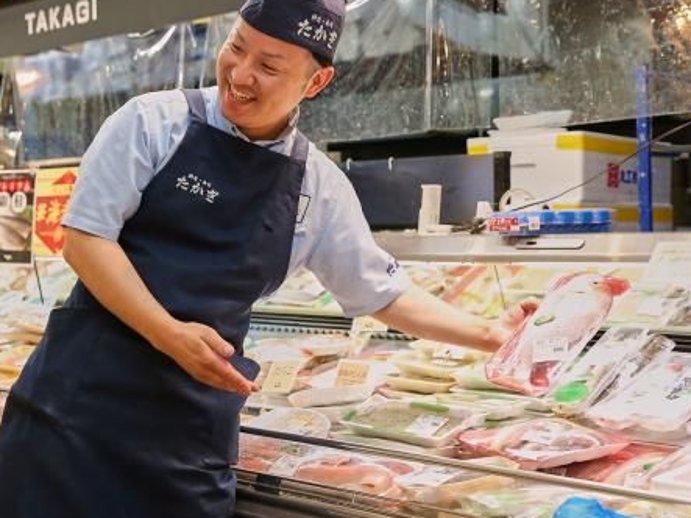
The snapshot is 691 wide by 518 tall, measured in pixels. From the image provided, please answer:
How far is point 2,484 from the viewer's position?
216cm

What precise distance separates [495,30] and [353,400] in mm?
3193

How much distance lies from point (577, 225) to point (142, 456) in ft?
4.76

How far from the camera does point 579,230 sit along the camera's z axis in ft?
9.88

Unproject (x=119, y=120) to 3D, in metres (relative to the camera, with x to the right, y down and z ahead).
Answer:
(-0.45, -0.28, 2.11)

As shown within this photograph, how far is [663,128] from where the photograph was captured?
5.54m

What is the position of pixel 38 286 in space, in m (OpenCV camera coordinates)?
(-1.17, 0.10, 4.04)

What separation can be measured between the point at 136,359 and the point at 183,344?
0.18 m

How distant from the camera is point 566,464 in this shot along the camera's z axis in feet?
7.12

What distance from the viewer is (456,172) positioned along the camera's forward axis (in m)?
4.33

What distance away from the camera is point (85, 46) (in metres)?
6.72

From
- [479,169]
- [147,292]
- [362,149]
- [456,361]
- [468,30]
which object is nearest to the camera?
[147,292]

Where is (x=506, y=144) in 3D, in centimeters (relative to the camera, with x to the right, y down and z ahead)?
(67, -48, 448)

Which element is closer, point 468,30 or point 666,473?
point 666,473

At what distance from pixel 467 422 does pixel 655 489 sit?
56 centimetres

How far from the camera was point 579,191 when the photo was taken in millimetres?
4342

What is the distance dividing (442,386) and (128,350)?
100 centimetres

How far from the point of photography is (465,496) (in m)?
2.01

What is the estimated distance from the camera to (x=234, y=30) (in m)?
2.09

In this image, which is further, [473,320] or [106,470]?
[473,320]

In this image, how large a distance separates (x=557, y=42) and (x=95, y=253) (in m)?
3.61

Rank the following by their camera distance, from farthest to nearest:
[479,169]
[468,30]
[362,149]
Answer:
[362,149] → [468,30] → [479,169]
